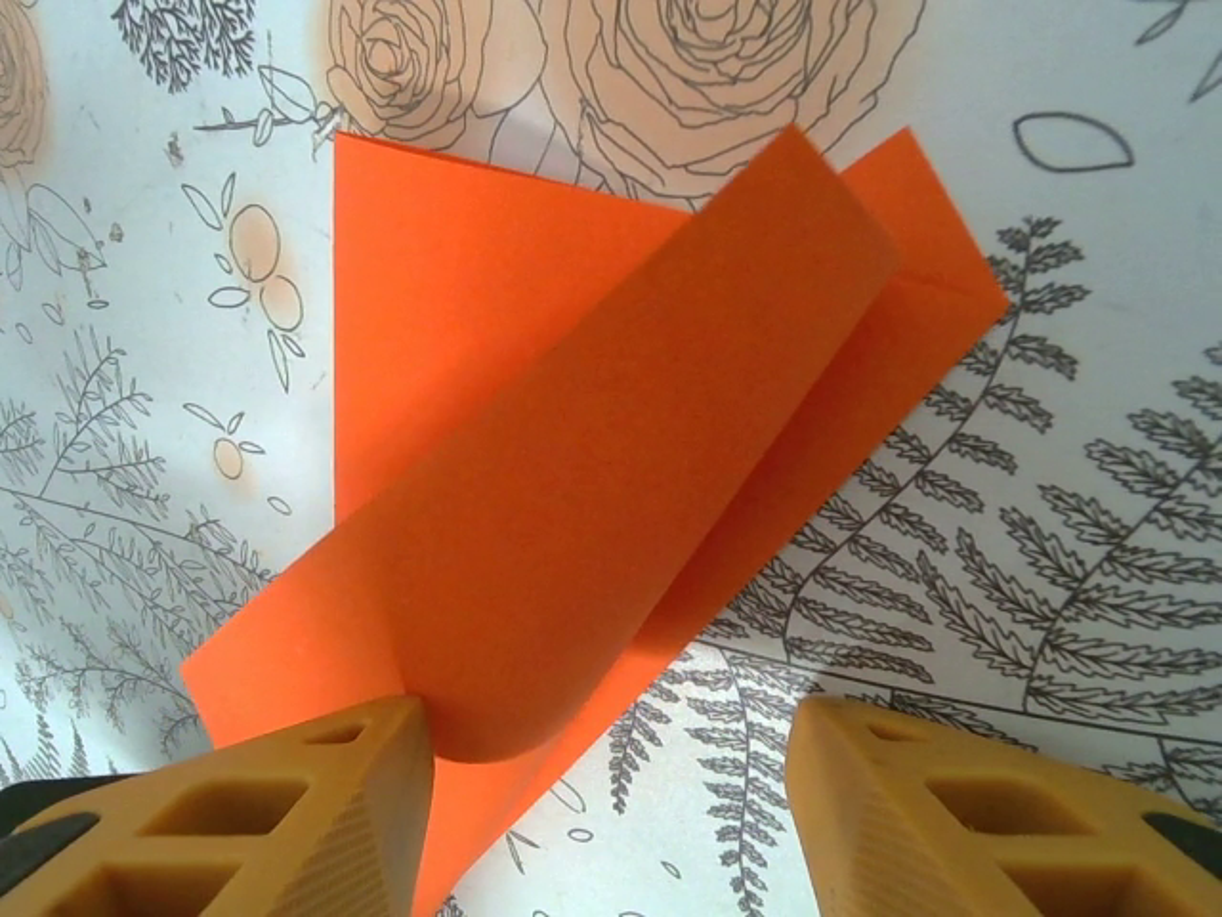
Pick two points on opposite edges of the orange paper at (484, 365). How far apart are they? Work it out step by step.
Real size ≈ 7.4 cm
Endpoints: (336, 224), (728, 597)
Size in the image = √((728 - 336)² + (597 - 224)²) = 541 px
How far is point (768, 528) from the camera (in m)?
0.085
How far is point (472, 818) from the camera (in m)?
0.114
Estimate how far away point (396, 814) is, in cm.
8.1
